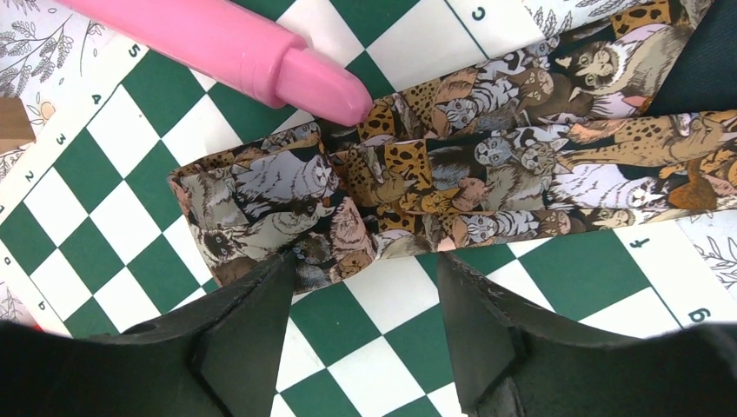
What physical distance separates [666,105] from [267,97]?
5.80 inches

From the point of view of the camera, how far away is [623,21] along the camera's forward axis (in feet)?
0.43

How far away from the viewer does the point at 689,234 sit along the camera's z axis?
144 millimetres

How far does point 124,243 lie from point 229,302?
167 millimetres

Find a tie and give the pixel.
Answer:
[418, 182]

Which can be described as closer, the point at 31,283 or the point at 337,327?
the point at 337,327

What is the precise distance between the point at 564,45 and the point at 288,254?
0.416 ft

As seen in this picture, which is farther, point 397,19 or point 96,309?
point 96,309

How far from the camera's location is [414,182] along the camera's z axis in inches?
5.96

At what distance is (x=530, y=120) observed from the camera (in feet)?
0.47

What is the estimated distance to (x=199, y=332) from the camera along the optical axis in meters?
0.07

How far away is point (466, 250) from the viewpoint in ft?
0.55

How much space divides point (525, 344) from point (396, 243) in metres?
0.10

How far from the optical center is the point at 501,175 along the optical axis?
0.472 feet

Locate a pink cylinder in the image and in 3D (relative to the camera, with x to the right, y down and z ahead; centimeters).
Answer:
(235, 44), at (-5.2, -6.5, 14.3)

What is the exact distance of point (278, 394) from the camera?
0.21 meters

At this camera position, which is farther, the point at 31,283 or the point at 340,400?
the point at 31,283

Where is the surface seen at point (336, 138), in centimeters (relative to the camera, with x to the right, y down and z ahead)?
(-1.5, -3.3, 16.7)

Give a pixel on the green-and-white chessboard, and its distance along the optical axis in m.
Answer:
(383,340), 0.184 m

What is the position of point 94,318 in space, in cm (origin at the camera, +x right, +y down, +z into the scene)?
(-17.5, 6.7, 23.5)
